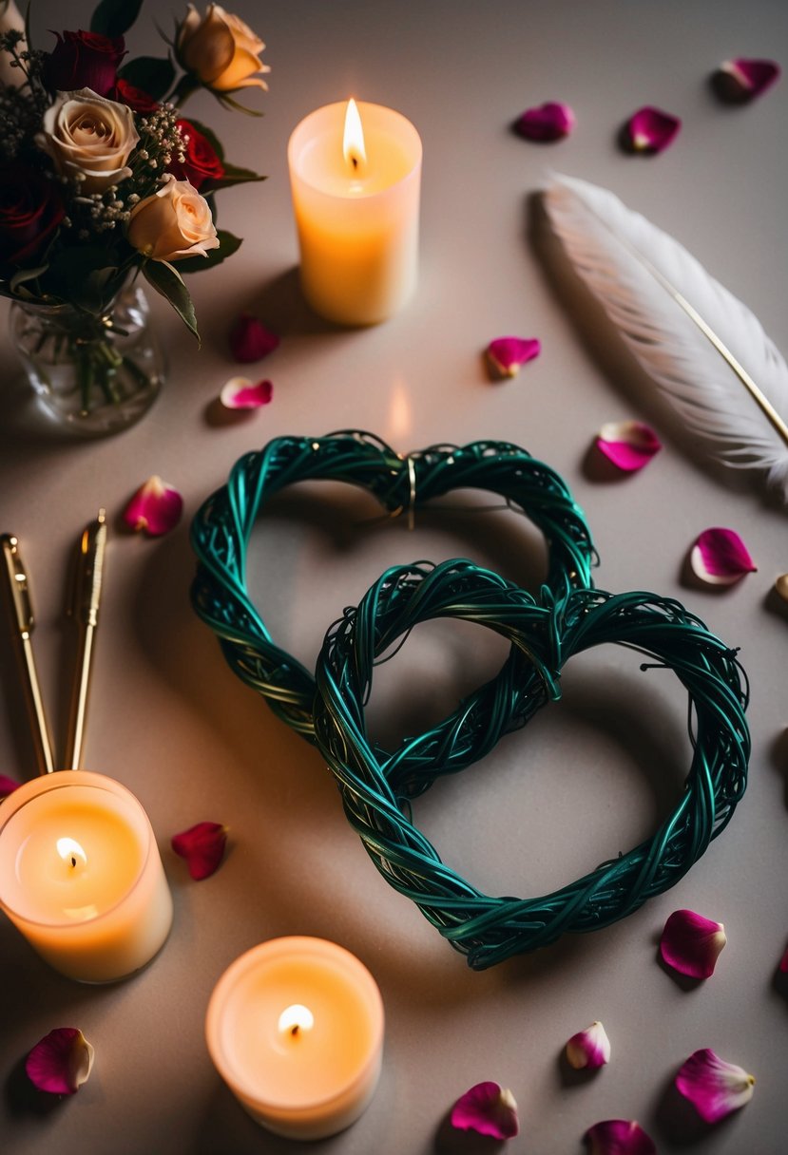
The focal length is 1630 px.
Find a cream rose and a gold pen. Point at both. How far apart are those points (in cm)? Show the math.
Cream rose: pixel (89, 138), depth ≈ 72.6 cm
Gold pen: pixel (86, 630), depth ≈ 82.7 cm
Difference in the image plane ≈ 22.4 cm
Depth difference = 82.7 - 72.6 = 10.1 cm
Straight-line distance = sqrt(difference in the image plane^2 + depth difference^2) = sqrt(22.4^2 + 10.1^2) = 24.6 cm
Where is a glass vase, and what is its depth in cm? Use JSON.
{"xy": [90, 362], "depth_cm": 87.0}
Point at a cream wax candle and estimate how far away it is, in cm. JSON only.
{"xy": [357, 209], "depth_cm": 87.0}
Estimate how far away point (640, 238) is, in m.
0.922
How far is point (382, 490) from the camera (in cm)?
85.7
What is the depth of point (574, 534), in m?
0.832
